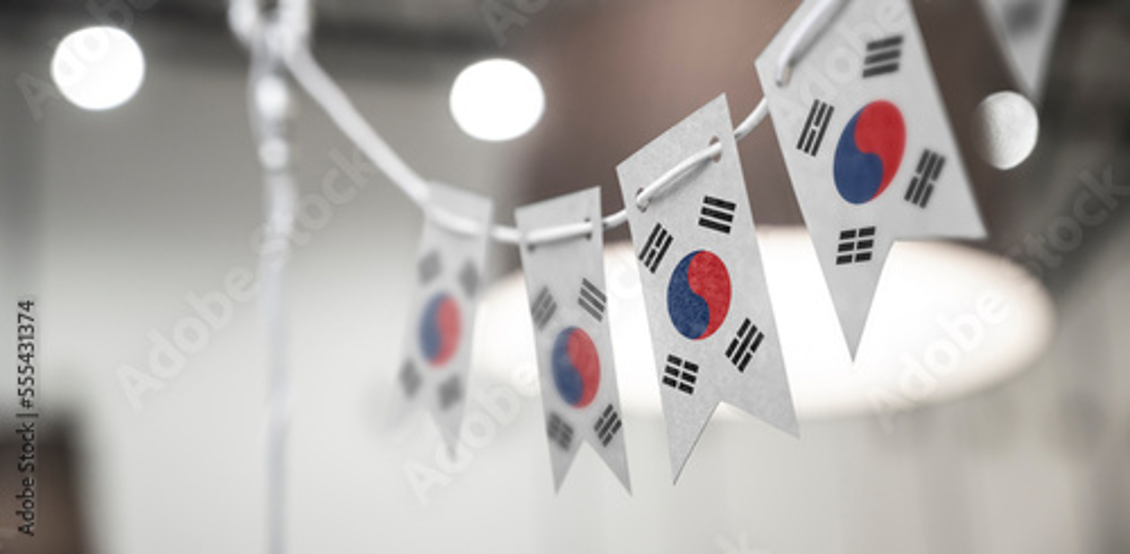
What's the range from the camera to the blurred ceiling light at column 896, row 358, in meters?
I'd say 1.5 meters.

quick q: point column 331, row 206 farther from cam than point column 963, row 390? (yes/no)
yes

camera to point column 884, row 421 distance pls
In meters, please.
I'd estimate 1.5 meters.

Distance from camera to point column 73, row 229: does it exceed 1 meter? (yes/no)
yes

